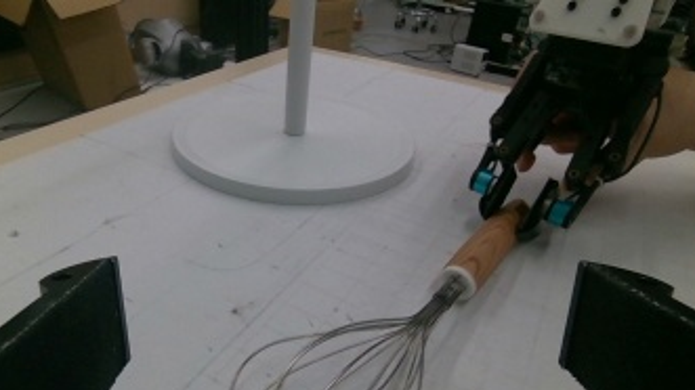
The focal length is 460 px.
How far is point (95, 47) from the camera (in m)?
1.903
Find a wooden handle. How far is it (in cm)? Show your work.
Pixel: (479, 256)
Endpoints: (478, 231), (503, 254)
Size in the image = sqrt((503 - 478)**2 + (254 - 231)**2) = 34 px
True size ~ 1.9 cm
Distance from the camera = focal length * true size / size in the image = 460 * 1.9 / 34 = 25.7 cm
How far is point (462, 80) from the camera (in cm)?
61.5
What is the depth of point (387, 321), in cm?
23.8
